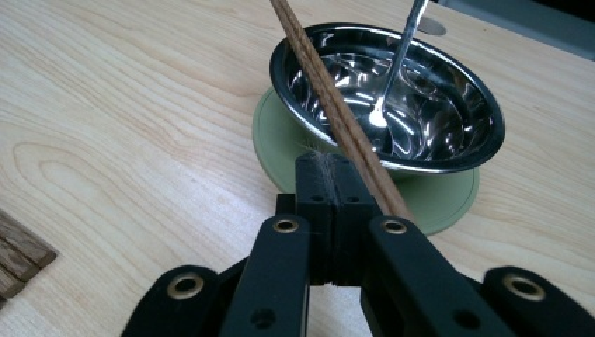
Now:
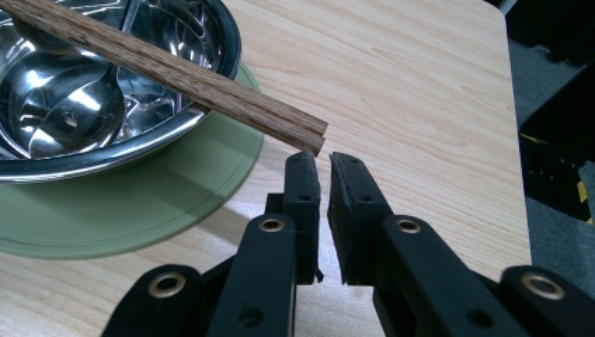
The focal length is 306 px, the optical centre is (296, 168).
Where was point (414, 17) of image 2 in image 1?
[561, 82]
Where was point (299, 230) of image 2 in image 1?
on the gripper
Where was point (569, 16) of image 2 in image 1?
out of view
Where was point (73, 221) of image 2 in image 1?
hidden
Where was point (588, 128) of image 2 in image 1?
out of view
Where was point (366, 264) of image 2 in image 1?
on the gripper
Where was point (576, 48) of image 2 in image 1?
out of view
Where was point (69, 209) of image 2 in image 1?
hidden
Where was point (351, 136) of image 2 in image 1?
[541, 176]
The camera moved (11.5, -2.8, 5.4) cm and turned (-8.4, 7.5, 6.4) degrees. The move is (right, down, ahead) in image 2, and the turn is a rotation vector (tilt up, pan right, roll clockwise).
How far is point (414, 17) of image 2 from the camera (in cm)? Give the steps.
In image 1: (561, 82)
Lens distortion: small
Without the rotation = (561, 82) rotated by (8.4, -7.5, -6.4) degrees = (497, 16)
Parallax in x = 497 - 414 = 83 px
Pixels from centre = 497 - 296 = 201 px
Depth = (focal length × move right - pixels from centre × move ahead) / parallax = (306 × 11.5 - 201 × 5.4) / 83 = (3519 - 1085.4) / 83 = 2433.6 / 83 = 29.3 cm
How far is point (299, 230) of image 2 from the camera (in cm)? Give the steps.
In image 1: it moves with the camera, so can't triangulate
Depth ≈ 7.7 cm
